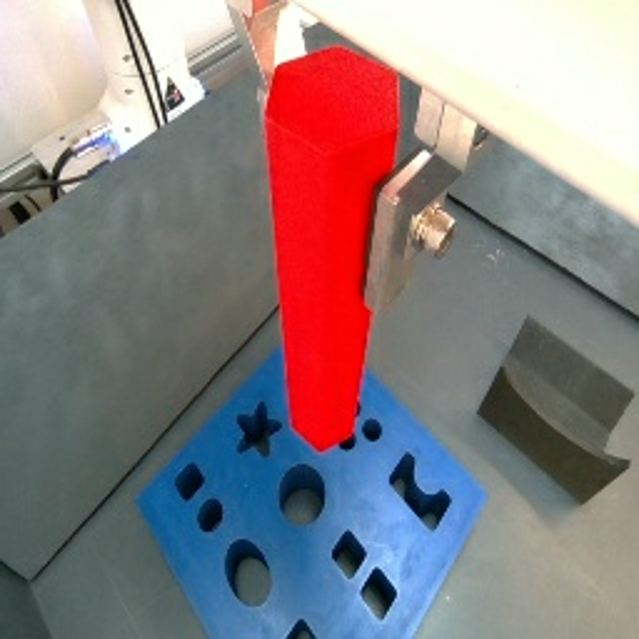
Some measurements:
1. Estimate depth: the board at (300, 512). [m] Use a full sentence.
Along the camera's viewing axis, the board at (300, 512) is 0.389 m out.
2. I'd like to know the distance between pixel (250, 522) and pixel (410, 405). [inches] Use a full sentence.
The vector from pixel (250, 522) to pixel (410, 405) has a length of 8.1 in.
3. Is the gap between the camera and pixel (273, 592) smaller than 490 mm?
Yes
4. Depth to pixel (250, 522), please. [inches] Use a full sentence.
The camera is separated from pixel (250, 522) by 13.5 in.
